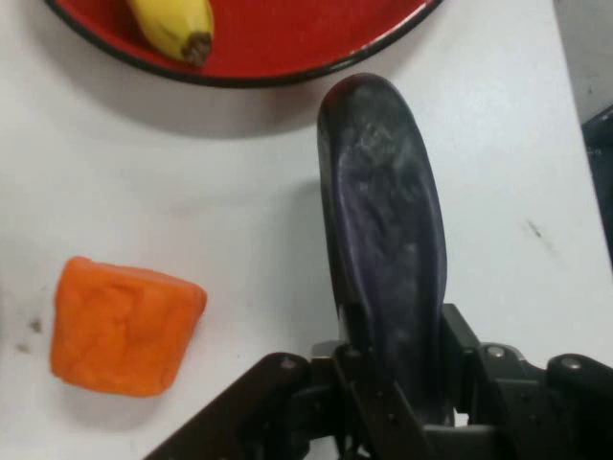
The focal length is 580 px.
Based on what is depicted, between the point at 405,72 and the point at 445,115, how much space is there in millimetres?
29

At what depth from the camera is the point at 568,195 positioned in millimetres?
277

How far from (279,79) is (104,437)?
176 mm

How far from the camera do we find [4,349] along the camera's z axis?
0.859 feet

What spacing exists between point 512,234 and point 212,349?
0.491 feet

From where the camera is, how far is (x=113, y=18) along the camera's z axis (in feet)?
0.82

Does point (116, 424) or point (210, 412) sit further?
point (116, 424)

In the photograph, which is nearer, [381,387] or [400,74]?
[381,387]

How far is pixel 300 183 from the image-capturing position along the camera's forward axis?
0.890ft

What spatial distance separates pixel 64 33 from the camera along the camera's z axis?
0.28m

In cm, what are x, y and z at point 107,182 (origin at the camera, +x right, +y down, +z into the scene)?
(-9.3, -2.2, 27.0)

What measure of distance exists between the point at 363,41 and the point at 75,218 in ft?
0.50

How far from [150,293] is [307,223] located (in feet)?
0.26

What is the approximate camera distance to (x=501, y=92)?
0.28 m

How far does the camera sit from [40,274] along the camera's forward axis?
26.5 cm

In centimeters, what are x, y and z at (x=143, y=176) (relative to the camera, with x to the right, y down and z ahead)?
(-7.6, -2.4, 27.1)

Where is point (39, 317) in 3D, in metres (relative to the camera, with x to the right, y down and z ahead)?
(-0.120, 0.040, 0.263)

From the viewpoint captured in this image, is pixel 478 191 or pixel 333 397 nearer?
pixel 333 397

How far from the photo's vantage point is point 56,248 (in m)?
0.27

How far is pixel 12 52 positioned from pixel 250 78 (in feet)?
0.41

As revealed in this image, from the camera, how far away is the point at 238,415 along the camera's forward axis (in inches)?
4.39
